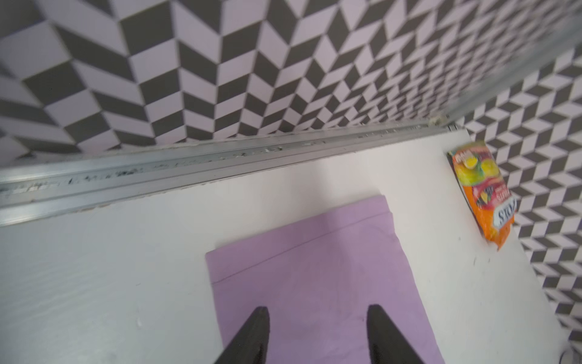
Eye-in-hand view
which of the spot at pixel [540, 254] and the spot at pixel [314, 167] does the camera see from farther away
spot at pixel [540, 254]
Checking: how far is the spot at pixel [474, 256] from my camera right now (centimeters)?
32.1
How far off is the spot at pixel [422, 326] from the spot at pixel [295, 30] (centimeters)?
29.3
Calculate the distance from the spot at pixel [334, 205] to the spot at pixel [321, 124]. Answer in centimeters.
13.0
